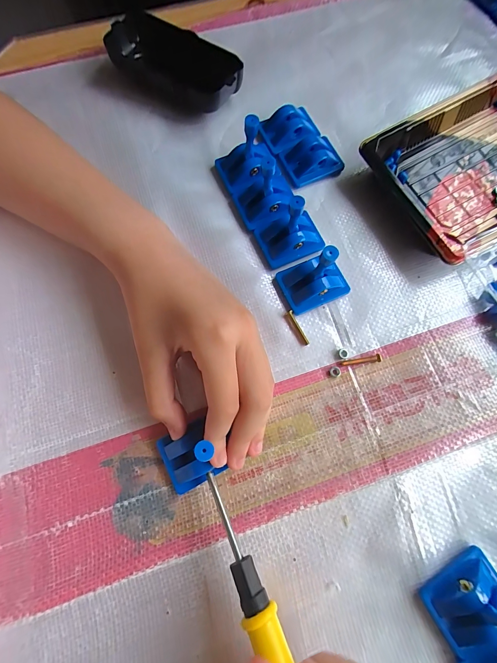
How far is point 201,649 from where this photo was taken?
0.16 m

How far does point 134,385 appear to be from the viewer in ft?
0.65

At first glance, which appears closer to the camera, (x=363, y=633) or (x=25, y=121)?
(x=363, y=633)

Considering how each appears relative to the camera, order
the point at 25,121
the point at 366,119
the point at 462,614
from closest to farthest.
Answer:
the point at 462,614
the point at 25,121
the point at 366,119

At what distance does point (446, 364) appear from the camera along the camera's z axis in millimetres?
206

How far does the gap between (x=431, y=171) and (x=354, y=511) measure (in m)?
0.26

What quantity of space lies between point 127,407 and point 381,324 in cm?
17.9

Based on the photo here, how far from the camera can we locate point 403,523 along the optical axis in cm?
18.1

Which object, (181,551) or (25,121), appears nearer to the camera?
(181,551)

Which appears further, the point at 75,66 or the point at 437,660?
the point at 75,66

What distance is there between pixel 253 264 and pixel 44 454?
18.1cm

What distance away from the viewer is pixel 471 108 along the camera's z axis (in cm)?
25.0

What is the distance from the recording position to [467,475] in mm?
189

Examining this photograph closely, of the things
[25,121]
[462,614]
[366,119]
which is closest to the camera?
[462,614]

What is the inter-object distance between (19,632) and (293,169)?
33.7cm

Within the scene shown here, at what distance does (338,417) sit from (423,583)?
98 millimetres

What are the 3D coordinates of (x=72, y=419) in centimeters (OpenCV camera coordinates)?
(-11.0, 5.5, 19.2)

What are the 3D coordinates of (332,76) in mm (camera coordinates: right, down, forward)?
(75, -230, 276)

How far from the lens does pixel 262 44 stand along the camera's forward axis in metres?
0.29

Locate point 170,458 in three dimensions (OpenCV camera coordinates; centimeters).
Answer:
(-4.7, 7.5, 18.2)

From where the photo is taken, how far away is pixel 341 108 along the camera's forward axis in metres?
0.27

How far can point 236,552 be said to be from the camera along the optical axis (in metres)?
0.16

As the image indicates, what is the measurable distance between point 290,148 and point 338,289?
0.12 m
